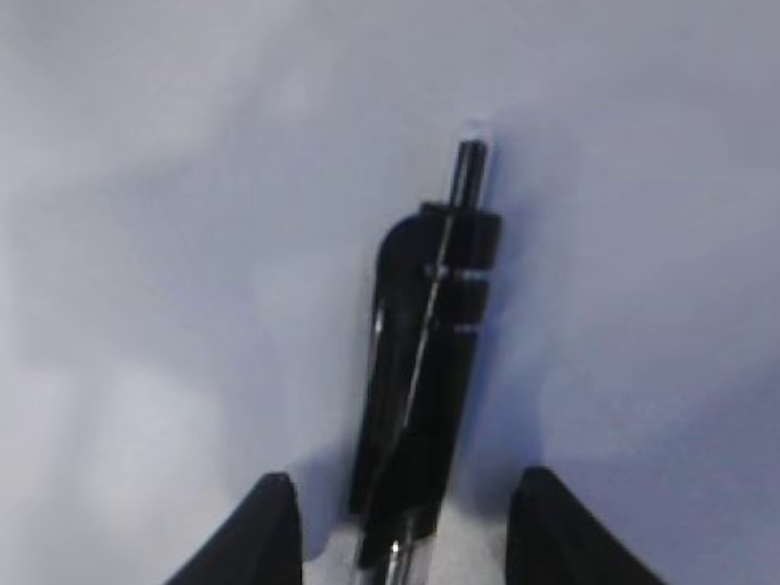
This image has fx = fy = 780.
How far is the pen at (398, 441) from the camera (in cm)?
11.6
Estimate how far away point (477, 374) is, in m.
0.12
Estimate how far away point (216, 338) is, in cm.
12.2
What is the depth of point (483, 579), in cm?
12.6
